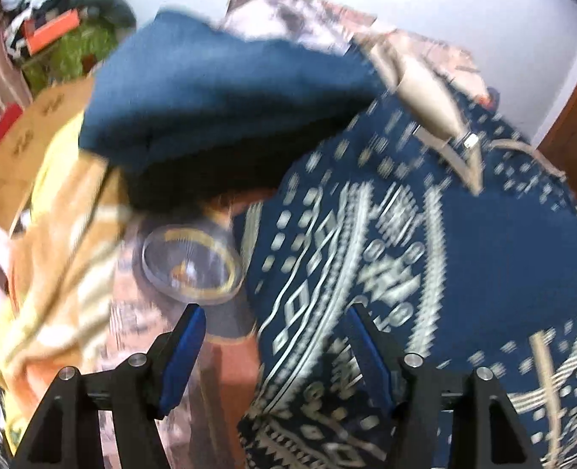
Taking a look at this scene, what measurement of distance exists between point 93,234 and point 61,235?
3.7 centimetres

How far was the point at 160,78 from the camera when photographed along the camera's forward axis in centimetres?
14.3

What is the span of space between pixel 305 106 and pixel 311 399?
0.197 m

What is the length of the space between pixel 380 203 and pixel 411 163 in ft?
0.198

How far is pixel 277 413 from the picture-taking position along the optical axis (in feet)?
0.437

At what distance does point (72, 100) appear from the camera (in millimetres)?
398

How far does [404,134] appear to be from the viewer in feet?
0.785

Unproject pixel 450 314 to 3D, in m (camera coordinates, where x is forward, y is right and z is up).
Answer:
(0.144, 0.108, -0.052)

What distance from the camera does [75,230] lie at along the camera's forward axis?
0.193m

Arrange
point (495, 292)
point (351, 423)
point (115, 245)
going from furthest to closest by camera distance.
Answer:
1. point (115, 245)
2. point (495, 292)
3. point (351, 423)

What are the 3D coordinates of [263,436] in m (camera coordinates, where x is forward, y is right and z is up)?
(0.128, -0.014, -0.126)

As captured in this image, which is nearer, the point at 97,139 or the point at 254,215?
the point at 97,139

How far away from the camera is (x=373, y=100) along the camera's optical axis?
0.630 ft

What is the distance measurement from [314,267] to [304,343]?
55 millimetres

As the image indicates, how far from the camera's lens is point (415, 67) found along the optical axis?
0.264 metres

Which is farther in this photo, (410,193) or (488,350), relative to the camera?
(410,193)

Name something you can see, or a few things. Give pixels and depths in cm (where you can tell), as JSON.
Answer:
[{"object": "clear round lid", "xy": [192, 261]}, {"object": "navy hooded sweater", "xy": [466, 245], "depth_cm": 17.7}]

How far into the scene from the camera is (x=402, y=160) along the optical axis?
0.682 ft
